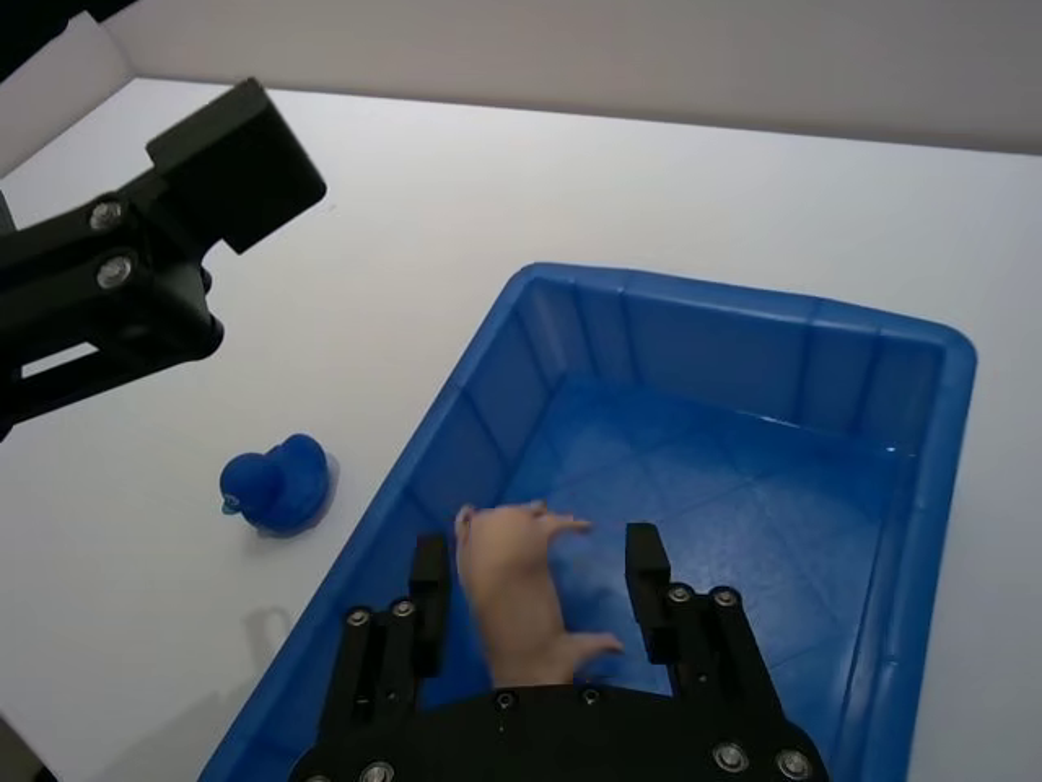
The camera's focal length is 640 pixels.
In the real world, how wide is the small blue toy duck at column 277, row 486? Use a full sentence.
A grasp on the small blue toy duck at column 277, row 486 requires a jaw opening of about 5.4 cm.
I'd like to know which is nearer the camera: the small blue toy duck at column 277, row 486 or the doll at column 513, row 598. Use a full sentence.
When the small blue toy duck at column 277, row 486 and the doll at column 513, row 598 are compared by distance to the camera, the closer is the doll.
distance from camera to the box at column 731, row 302? Use a full sentence.
The distance between the lens and the box at column 731, row 302 is 25.1 cm.
Next, the distance between the box at column 731, row 302 and the doll at column 513, row 598. Use a full sentence.
The straight-line distance between the box at column 731, row 302 and the doll at column 513, row 598 is 14.0 cm.
